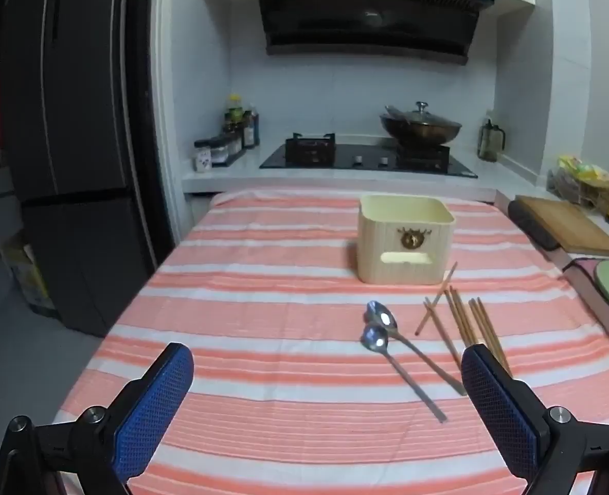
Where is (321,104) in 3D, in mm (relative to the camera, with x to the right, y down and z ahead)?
(71, -659, 1359)

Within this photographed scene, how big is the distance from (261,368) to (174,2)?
1053 millimetres

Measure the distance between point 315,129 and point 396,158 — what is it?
46.3 cm

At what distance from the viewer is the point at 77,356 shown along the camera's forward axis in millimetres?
1283

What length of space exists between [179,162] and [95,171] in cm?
34.6

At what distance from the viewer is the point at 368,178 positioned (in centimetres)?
92.4

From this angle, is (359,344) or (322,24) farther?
(322,24)

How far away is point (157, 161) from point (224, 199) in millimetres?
255

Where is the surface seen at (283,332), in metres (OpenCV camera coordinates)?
(-0.032, 0.124, 0.452)

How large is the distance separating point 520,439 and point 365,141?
1.469 m

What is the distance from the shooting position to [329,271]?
1.935 feet

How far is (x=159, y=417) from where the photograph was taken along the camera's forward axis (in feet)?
0.263

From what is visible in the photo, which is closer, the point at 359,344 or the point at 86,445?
the point at 86,445

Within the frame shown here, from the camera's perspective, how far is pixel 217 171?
3.418ft

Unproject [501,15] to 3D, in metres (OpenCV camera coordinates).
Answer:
(0.875, -1.081, 0.953)

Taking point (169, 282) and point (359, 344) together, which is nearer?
point (359, 344)

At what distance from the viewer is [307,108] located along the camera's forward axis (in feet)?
4.516

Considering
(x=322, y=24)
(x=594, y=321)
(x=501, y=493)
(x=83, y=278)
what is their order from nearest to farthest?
1. (x=501, y=493)
2. (x=594, y=321)
3. (x=322, y=24)
4. (x=83, y=278)

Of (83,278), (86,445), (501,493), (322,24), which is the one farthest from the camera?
(83,278)

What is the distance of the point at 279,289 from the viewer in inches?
21.41

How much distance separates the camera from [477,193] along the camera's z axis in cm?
88.2

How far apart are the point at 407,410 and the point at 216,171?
94.8 centimetres

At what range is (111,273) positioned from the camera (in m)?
1.145
